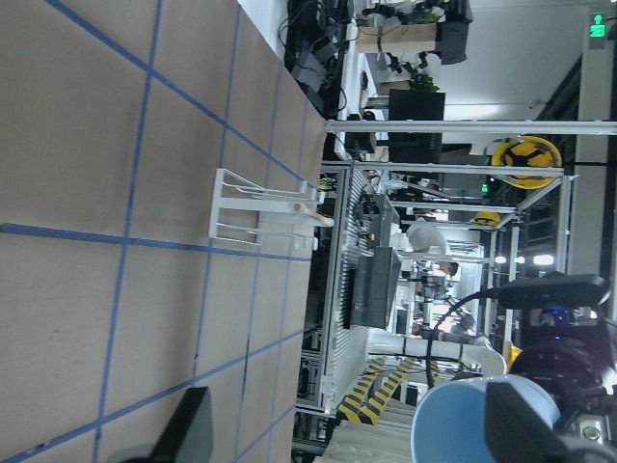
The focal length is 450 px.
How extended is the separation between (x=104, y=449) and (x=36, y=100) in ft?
1.47

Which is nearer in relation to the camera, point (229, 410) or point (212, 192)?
point (212, 192)

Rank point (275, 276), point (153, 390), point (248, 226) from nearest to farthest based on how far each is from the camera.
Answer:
point (153, 390) → point (248, 226) → point (275, 276)

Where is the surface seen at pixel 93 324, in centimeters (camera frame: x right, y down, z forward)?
(-27.2, 11.4, 55.8)

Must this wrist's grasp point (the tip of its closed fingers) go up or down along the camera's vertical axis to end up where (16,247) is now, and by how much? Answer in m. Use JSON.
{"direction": "up", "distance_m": 0.043}

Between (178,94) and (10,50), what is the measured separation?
0.953ft

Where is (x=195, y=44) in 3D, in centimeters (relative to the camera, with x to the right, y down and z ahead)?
(-19.0, -30.8, 73.1)

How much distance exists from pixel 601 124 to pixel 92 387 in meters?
1.43

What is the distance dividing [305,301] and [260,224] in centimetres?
51.6

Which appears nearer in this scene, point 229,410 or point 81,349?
point 81,349

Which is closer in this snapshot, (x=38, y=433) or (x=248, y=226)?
(x=38, y=433)

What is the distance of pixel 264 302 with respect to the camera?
1135 mm

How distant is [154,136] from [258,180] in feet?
1.30

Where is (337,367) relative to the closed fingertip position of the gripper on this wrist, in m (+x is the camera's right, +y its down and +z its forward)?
(0.114, 0.574, 1.951)

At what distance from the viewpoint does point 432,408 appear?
10.00 inches

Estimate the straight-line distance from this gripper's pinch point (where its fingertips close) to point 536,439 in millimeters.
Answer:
66

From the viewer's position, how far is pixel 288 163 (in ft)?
4.02

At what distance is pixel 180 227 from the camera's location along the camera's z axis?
733 millimetres

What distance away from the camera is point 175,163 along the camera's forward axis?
0.71 m

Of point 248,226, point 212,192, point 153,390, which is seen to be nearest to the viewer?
point 153,390

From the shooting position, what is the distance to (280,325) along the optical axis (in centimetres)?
126.9

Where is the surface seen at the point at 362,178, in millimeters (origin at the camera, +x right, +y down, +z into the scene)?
(257, -276, 2266)

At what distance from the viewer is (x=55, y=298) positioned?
0.50 metres

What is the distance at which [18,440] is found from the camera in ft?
1.53

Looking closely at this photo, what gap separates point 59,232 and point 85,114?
141 millimetres

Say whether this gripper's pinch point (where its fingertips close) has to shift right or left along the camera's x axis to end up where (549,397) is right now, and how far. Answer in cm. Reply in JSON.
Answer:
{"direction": "right", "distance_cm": 14.6}

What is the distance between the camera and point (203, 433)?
136mm
